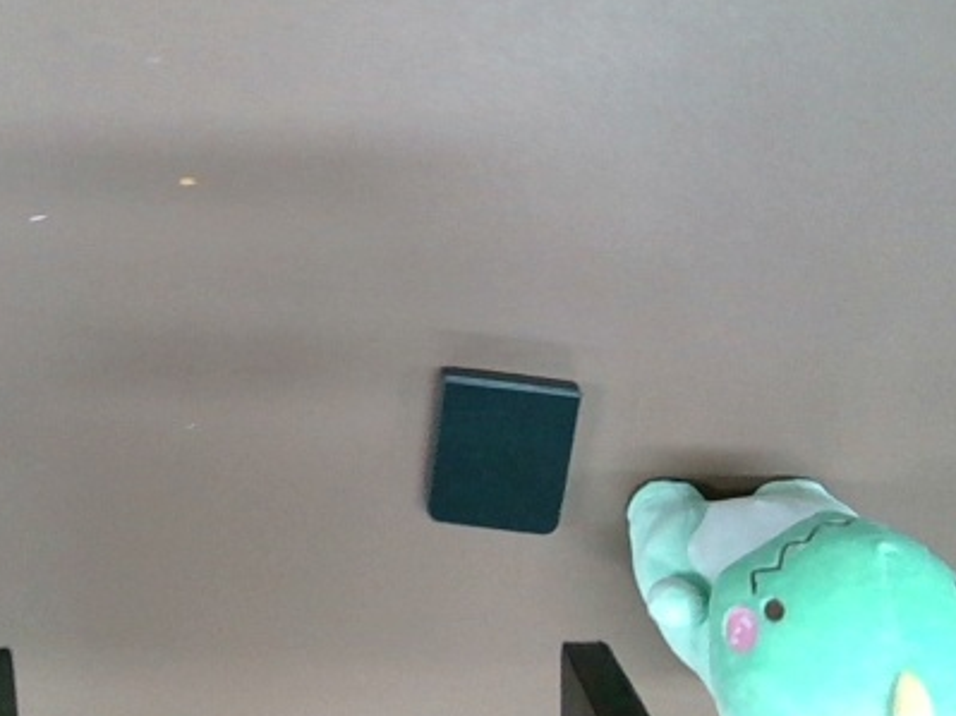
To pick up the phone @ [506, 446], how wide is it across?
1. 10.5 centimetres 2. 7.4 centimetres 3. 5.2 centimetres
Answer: 2
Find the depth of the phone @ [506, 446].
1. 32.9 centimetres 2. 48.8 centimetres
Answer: 2
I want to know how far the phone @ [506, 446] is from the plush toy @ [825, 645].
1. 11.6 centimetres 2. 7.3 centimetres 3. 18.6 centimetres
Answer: 3
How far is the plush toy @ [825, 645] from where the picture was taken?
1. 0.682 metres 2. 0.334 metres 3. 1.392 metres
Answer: 2
